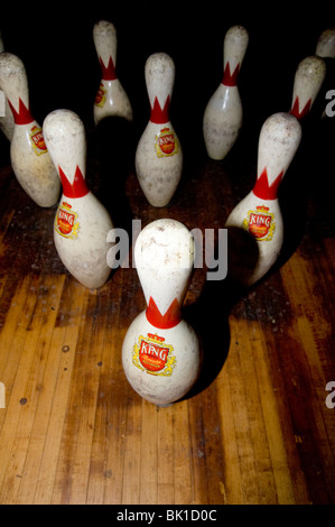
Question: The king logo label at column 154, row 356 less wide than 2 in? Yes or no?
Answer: No

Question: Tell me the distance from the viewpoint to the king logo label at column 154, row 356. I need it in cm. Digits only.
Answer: 63.7

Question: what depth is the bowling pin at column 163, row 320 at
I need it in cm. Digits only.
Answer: 61.9

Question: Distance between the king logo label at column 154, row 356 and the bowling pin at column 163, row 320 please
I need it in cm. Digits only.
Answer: 5.9

